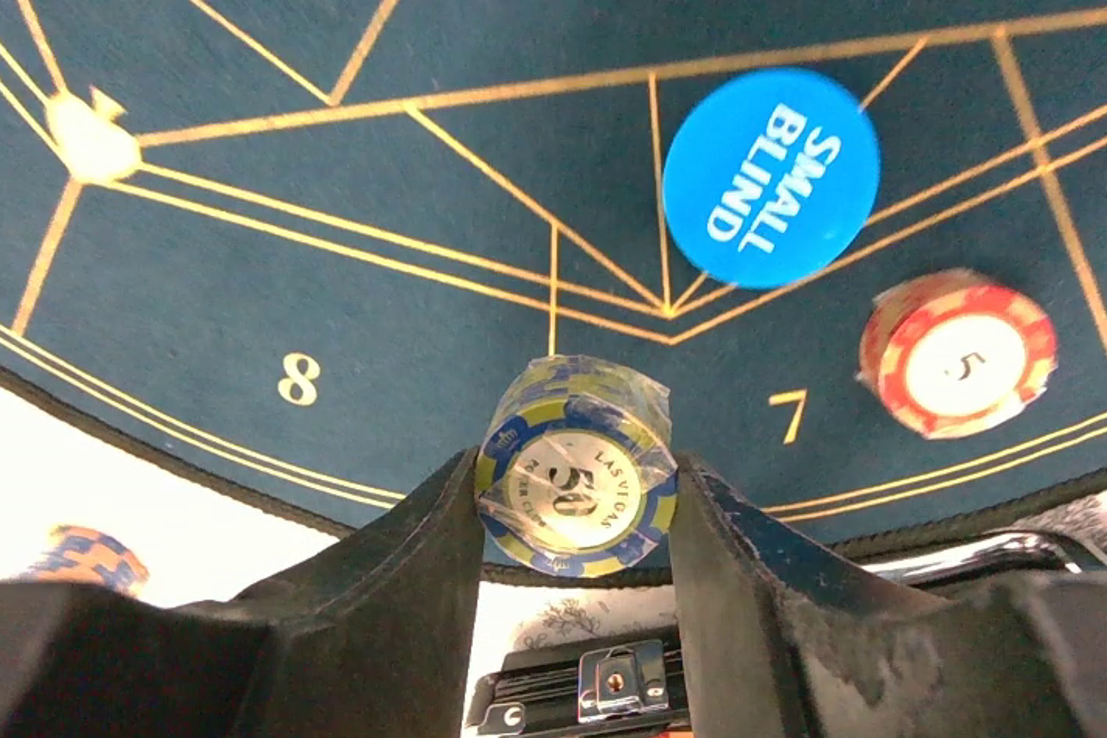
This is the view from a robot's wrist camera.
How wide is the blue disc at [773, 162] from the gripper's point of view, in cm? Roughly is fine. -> 5 cm.
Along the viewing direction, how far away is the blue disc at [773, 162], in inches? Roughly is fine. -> 6 in.
